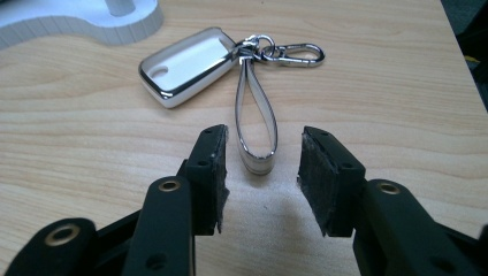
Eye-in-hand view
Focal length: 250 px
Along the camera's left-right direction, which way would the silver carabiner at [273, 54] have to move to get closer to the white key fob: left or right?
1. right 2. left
2
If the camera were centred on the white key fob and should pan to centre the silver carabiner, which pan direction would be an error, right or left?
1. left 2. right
1
